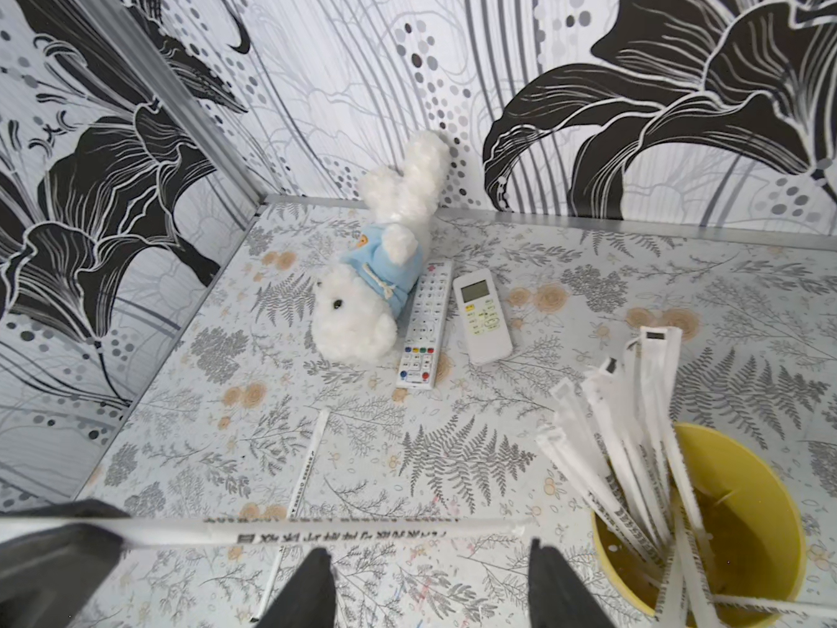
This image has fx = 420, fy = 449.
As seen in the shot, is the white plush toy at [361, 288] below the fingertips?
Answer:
No.
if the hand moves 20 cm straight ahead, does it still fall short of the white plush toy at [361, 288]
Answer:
Yes
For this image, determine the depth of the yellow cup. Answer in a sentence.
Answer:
The estimated depth of the yellow cup from the camera is 28.7 cm.
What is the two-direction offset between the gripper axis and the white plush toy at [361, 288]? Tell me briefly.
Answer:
Go 9.3 cm left and 10.0 cm down.
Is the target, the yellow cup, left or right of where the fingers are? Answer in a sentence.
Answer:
For alignment with the yellow cup, the direction of travel is right.
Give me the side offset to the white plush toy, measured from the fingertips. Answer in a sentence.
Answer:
Taken left-right from the claw, the white plush toy is located 9.3 cm left.
